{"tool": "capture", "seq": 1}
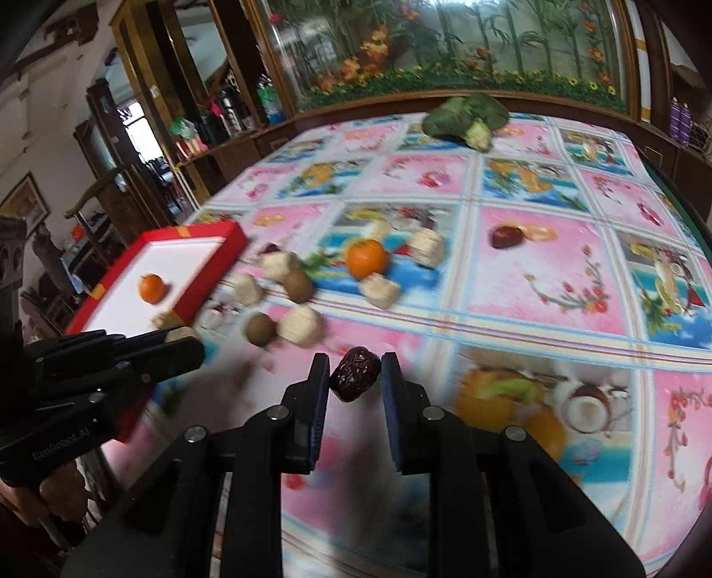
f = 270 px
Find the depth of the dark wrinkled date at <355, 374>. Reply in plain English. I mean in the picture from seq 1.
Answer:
Maybe 116mm.
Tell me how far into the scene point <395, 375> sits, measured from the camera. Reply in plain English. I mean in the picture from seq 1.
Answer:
Roughly 100mm.
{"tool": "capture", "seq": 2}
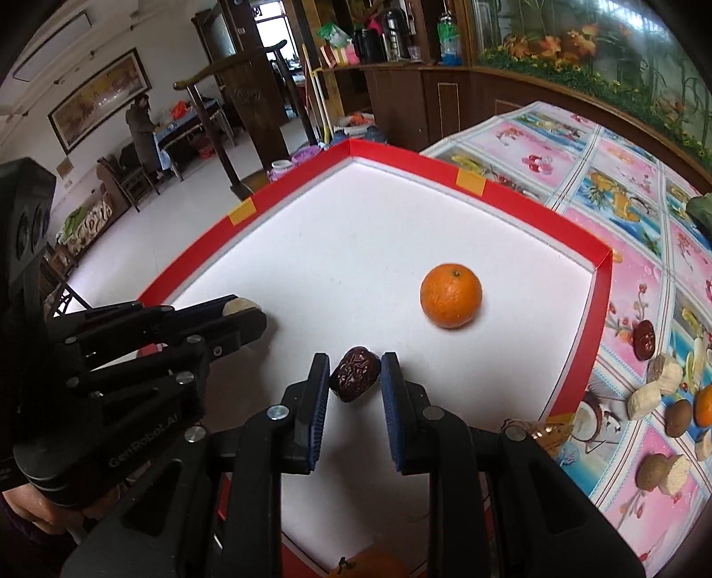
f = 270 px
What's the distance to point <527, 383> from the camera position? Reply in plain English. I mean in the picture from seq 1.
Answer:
About 120mm.
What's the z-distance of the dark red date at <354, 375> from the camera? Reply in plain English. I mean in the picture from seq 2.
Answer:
It's 116mm away.
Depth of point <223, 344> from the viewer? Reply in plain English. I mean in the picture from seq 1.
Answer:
Maybe 199mm.
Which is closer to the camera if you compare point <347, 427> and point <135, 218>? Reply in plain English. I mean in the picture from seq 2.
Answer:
That's point <347, 427>.
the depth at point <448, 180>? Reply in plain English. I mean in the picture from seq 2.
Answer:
About 204mm.
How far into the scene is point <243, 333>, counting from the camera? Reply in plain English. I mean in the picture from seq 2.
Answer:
Looks like 135mm.
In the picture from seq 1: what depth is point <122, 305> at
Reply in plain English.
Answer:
About 279mm from the camera.
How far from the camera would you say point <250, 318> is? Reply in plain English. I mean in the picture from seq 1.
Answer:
183mm from the camera.
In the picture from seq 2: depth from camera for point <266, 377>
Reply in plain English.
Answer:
Depth: 146mm.
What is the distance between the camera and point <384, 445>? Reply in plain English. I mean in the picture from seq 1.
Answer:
Depth: 121mm.
